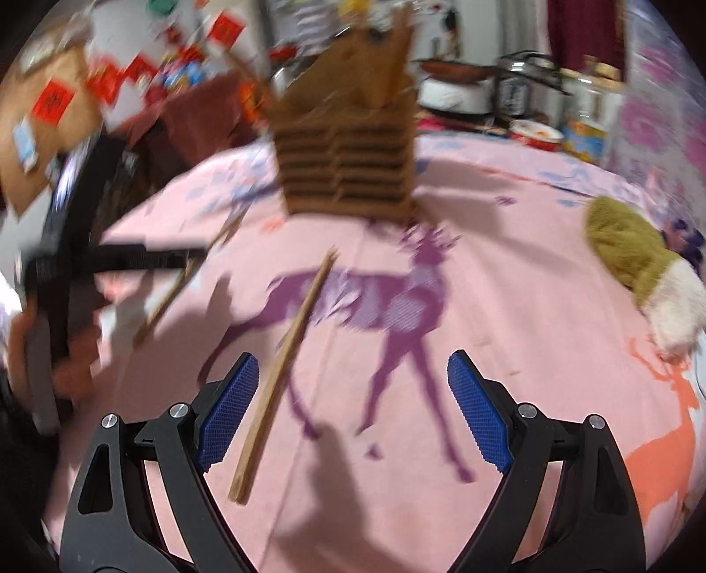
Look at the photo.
Let me know the depth of the holder @ [348, 146]. Give it in cm. Answer in a sentence.
The z-distance from the camera to the holder @ [348, 146] is 23.1 centimetres.
Given the surface at [401, 356] and the surface at [376, 171], return the one closer to the camera. Answer in a sentence.
Between the surface at [401, 356] and the surface at [376, 171], the lens is nearest to the surface at [401, 356].
Does the surface at [543, 130] lie beyond 18 centimetres of the camera?
Yes.
